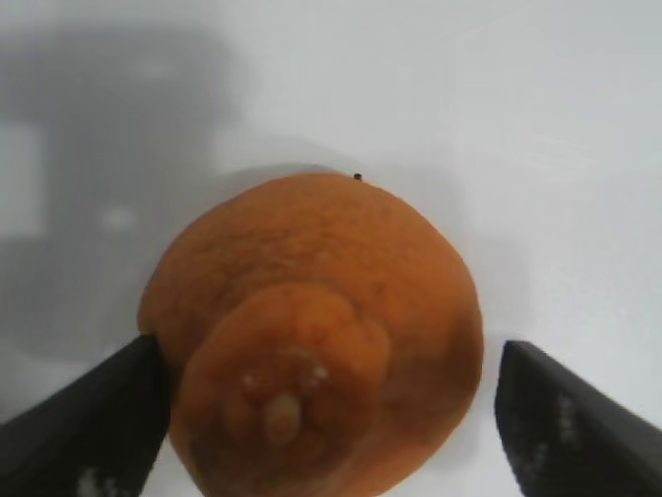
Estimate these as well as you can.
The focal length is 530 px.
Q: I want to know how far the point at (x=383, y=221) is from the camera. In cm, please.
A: 12.0 centimeters
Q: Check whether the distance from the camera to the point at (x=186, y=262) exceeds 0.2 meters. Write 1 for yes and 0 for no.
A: 0
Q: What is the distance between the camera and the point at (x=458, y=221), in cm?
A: 15.3 centimeters
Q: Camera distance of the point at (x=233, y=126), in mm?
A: 160 millimeters
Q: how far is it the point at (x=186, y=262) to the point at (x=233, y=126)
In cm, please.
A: 5.8 centimeters
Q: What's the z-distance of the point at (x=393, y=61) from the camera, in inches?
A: 6.2 inches
